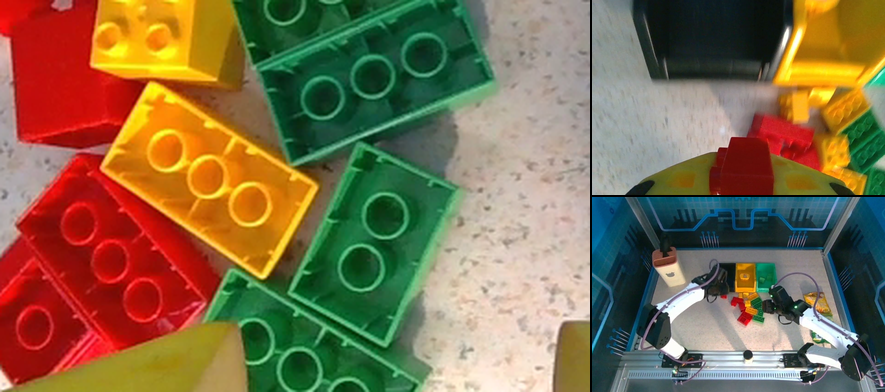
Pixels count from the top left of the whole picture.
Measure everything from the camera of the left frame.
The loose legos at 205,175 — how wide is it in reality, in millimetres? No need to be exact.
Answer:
33 millimetres
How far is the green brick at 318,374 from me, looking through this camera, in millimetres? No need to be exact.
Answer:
198 millimetres
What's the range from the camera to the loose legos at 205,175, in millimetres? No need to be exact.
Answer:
217 millimetres
